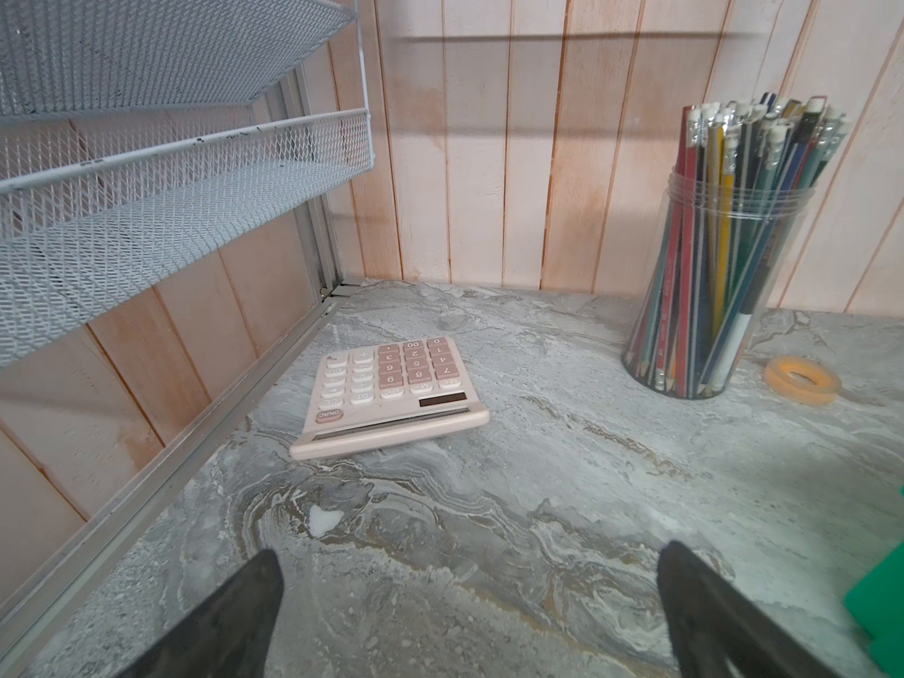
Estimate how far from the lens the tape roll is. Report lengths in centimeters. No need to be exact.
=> approximately 30cm
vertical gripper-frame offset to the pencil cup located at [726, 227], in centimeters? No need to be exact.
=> up 4cm
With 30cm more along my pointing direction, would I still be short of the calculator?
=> no
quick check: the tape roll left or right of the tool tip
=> right
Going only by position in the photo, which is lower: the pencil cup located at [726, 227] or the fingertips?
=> the fingertips
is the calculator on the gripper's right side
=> no
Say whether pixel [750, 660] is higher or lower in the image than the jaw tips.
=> lower
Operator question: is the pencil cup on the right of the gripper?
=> yes
